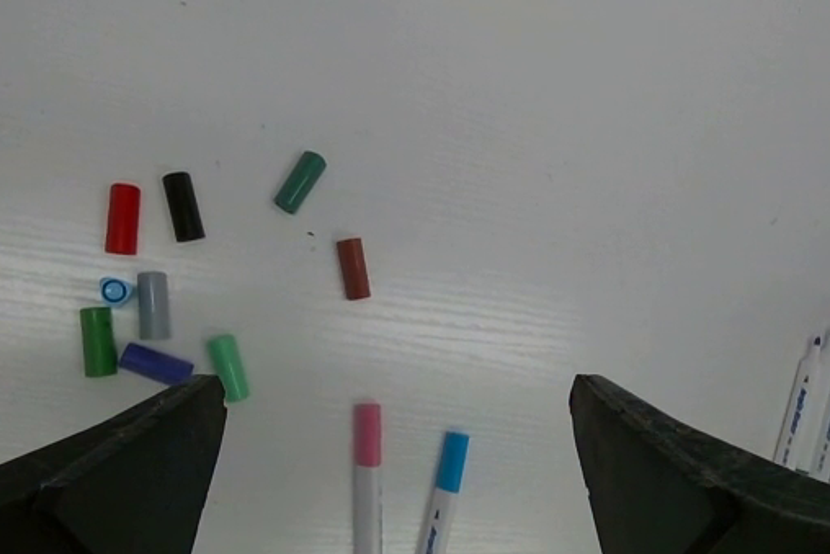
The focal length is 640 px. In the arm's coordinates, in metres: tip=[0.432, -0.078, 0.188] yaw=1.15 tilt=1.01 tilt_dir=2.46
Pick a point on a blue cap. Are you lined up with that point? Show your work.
Blue cap: pixel (455, 446)
Going straight down, the gripper lands at: (274, 373)
Offset right in the image ≈ 0.095 m
Offset up in the image ≈ -0.040 m
Image right, in the arm's axes = (cos(yaw), sin(yaw)) = (cos(1.15), sin(1.15)) = (0.408, 0.913)
Image up, in the arm's axes = (-sin(yaw), cos(yaw)) = (-0.913, 0.408)
Move = offset right * image right + offset up * image up = 0.095 * (0.408, 0.913) + (-0.040) * (-0.913, 0.408) = (0.075, 0.070) m
Target = tip + move = (0.432, -0.078) + (0.075, 0.070) = (0.507, -0.008) m
Length of the move = sqrt(0.075^2 + 0.070^2) = 0.103 m
Lined up (within 0.02 m)? 0.103 >= 0.02, so no
